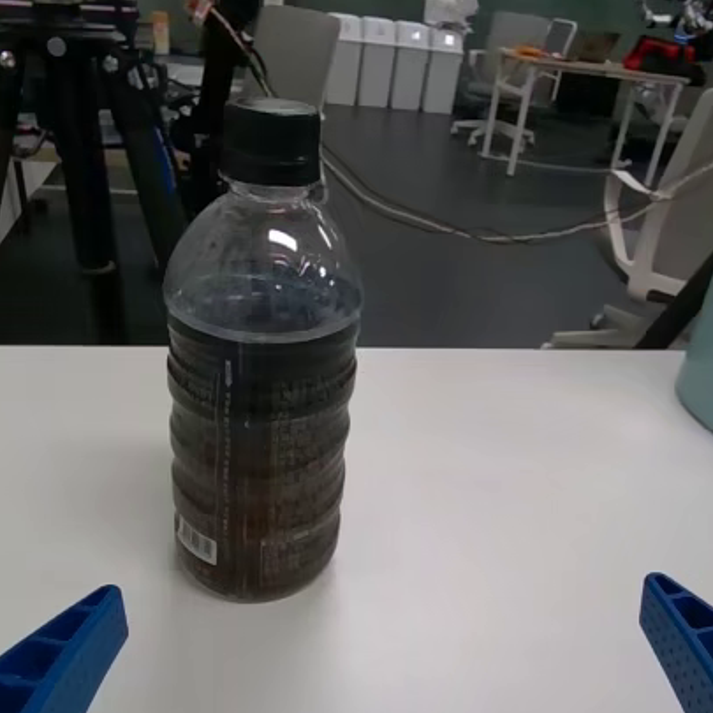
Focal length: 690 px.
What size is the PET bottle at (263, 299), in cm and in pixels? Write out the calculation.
True size ≈ 18.5 cm
Edge pixels: (263, 99), (263, 601)
Size in pixels = 601 - 99 = 502 px
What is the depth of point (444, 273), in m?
2.981
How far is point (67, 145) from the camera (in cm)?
65.2
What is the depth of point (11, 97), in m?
0.589
